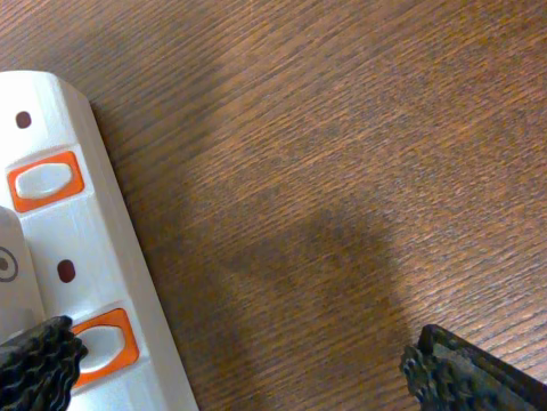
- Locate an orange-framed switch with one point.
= (103,340)
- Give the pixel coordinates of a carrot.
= No carrot visible.
